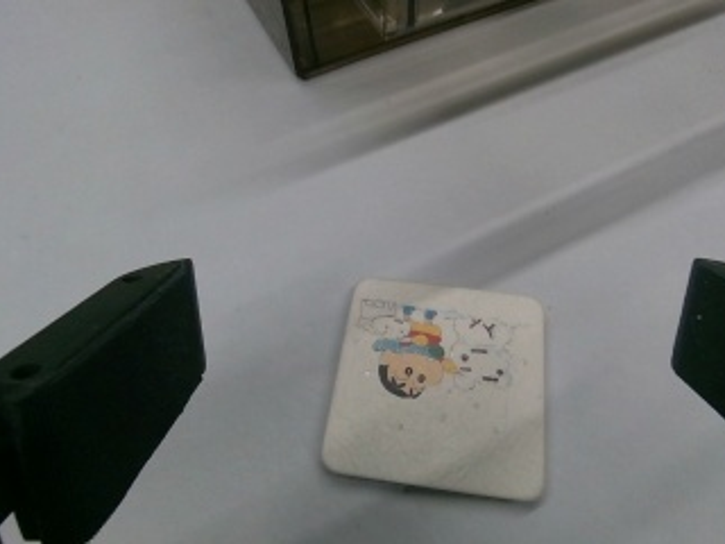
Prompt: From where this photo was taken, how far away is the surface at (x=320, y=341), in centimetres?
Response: Maybe 15.3 cm.

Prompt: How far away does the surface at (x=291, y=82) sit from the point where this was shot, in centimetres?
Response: Maybe 21.1 cm.

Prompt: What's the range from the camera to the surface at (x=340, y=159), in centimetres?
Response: Roughly 18.8 cm from the viewpoint.

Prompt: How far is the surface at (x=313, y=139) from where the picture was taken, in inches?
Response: Depth: 7.6 in.

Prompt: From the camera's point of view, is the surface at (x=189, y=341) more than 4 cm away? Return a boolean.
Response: true

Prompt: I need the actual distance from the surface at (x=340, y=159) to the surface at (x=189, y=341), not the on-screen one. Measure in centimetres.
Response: 11.6 cm or so.

